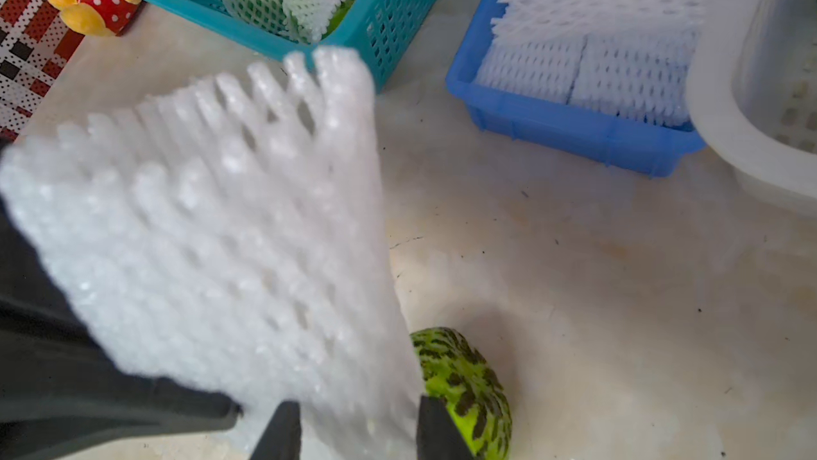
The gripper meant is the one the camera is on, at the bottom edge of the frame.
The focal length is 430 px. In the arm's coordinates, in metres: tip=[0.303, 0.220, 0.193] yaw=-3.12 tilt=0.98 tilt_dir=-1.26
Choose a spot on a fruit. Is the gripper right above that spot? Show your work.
Fruit: pixel (457, 374)
Going straight down, the gripper lands at: (476, 422)
Error right in the image ≈ 0.002 m
Error up in the image ≈ 0.019 m
Image right, in the arm's axes = (cos(yaw), sin(yaw)) = (cos(-3.12), sin(-3.12)) = (-1.000, -0.022)
Image up, in the arm's axes = (-sin(yaw), cos(yaw)) = (0.022, -1.000)
Move = error right · image right + error up · image up = 0.002 · (-1.000, -0.022) + 0.019 · (0.022, -1.000) = (-0.002, -0.019) m
Goal = tip + move = (0.303, 0.220) + (-0.002, -0.019) = (0.301, 0.201) m
Length of the move = √((-0.002)² + (-0.019)²) = 0.019 m
Lined up (within 0.02 m)? 0.019 < 0.02, so yes
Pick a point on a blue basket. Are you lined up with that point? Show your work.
Blue basket: pixel (615, 133)
Going straight down, the gripper lands at: (476, 422)
Error right in the image ≈ 0.092 m
Error up in the image ≈ 0.122 m
Image right, in the arm's axes = (cos(yaw), sin(yaw)) = (cos(-3.12), sin(-3.12)) = (-1.000, -0.022)
Image up, in the arm's axes = (-sin(yaw), cos(yaw)) = (0.022, -1.000)
Move = error right · image right + error up · image up = 0.092 · (-1.000, -0.022) + 0.122 · (0.022, -1.000) = (-0.089, -0.124) m
Goal = tip + move = (0.303, 0.220) + (-0.089, -0.124) = (0.214, 0.096) m
Length of the move = √((-0.089)² + (-0.124)²) = 0.153 m
Lined up (within 0.02 m)? 0.153 ≥ 0.02, so no
